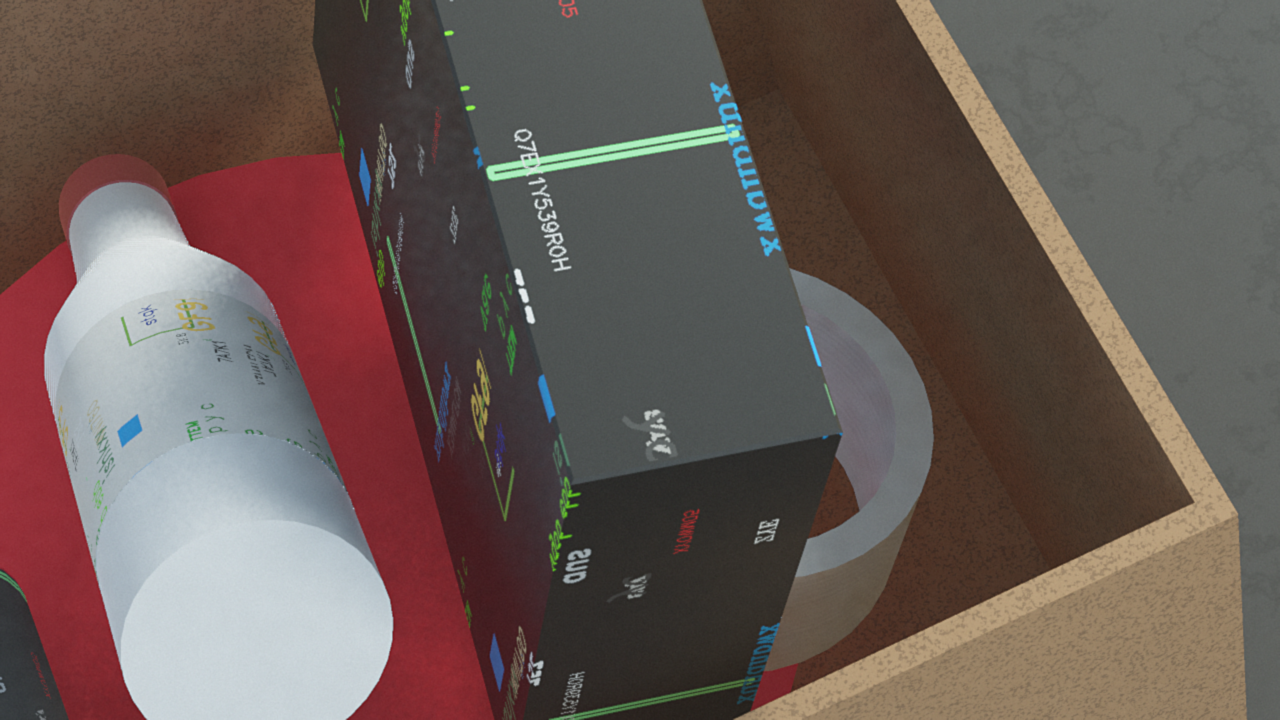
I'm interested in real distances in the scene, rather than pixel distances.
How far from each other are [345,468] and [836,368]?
139 mm

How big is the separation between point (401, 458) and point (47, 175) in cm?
13.0

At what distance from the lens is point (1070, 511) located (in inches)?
39.49

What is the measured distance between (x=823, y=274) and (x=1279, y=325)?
135mm

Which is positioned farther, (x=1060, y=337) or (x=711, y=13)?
(x=711, y=13)

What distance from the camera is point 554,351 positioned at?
0.777 metres

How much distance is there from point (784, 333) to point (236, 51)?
0.310 metres

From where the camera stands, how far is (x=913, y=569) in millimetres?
1085

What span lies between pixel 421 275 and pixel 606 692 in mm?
108

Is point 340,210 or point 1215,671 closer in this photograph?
point 1215,671

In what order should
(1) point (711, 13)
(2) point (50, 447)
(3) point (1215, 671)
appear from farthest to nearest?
1. (1) point (711, 13)
2. (2) point (50, 447)
3. (3) point (1215, 671)

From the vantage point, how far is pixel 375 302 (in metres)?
1.044

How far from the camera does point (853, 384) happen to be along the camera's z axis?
986mm

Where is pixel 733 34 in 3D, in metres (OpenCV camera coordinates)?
(0.028, -0.097, 1.139)

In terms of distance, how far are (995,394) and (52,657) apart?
0.262 metres

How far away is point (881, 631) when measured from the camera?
107.8cm

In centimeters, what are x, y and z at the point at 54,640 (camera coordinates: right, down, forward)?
(-15.5, 7.4, 100.8)

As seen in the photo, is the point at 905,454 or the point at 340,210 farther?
the point at 340,210

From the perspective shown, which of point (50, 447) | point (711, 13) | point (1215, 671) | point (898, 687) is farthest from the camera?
point (711, 13)

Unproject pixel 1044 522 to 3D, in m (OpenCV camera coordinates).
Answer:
(0.111, 0.045, 1.052)

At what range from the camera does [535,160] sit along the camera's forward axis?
0.798 meters

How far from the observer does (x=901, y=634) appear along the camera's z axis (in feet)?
3.531

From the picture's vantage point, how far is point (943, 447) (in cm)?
110.3
